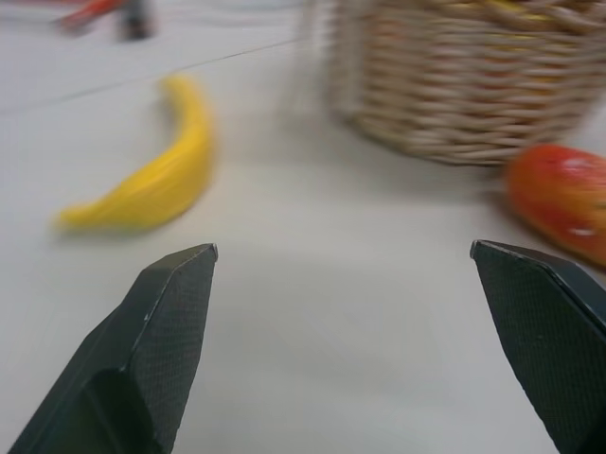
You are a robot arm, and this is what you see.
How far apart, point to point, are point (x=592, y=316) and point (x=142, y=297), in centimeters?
I get 7.8 centimeters.
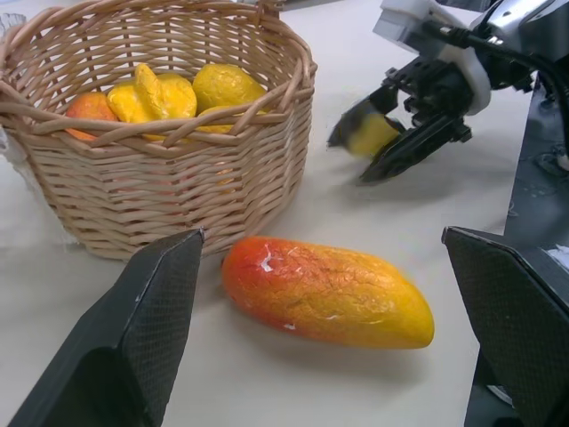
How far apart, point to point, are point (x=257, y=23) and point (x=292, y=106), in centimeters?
I get 14.1 centimeters.
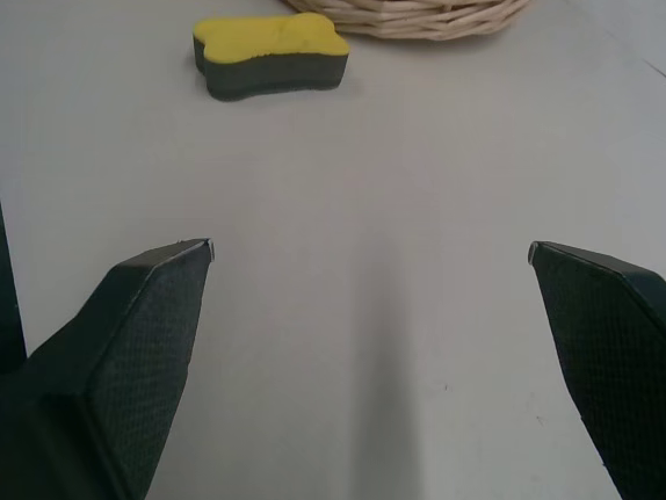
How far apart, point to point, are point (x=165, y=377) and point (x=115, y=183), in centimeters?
I get 13.3 centimeters.
